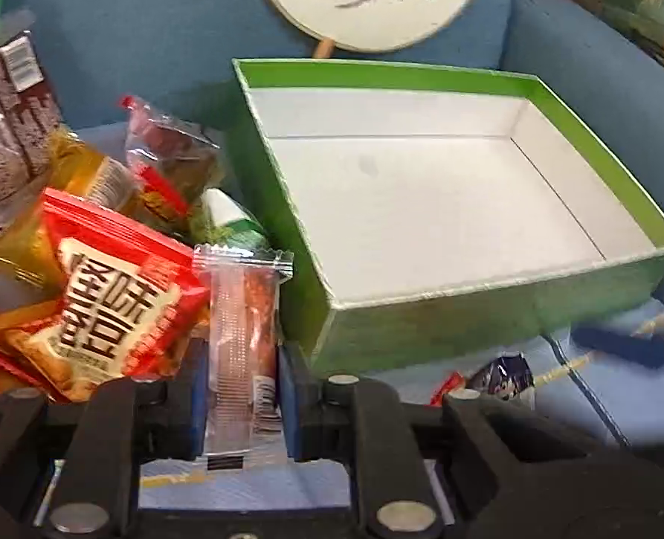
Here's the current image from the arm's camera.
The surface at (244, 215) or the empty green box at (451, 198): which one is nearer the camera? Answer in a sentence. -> The surface at (244, 215) is nearer the lens.
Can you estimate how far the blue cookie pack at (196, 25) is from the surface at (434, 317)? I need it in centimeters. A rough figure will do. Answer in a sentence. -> I can't tell, because I don't see any blue cookie pack.
